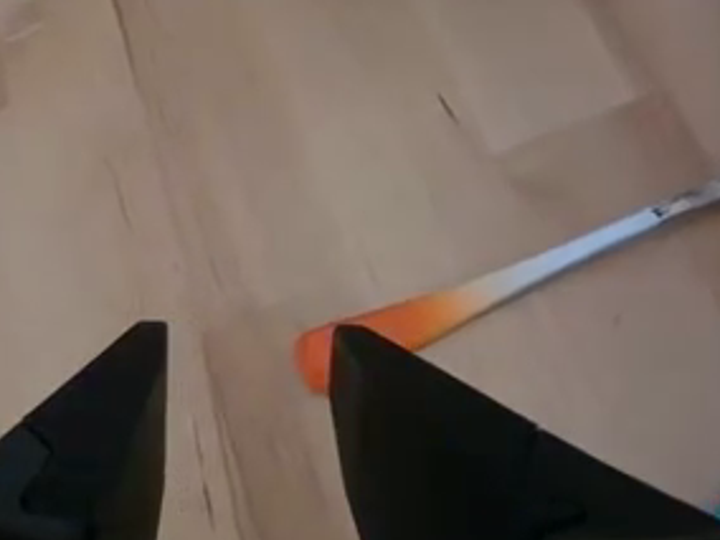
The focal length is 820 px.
How far away does the orange-handled fork at 589,247 sit from the point where this was shot? Tell me briefly. -> Estimated at 21.8 centimeters.
Give me the depth of the spot at 467,92. Tell me briefly. -> I'd estimate 24.2 centimeters.
What's the camera's distance to the spot at 607,62? Tell me briefly. -> It's 23.9 centimeters away.
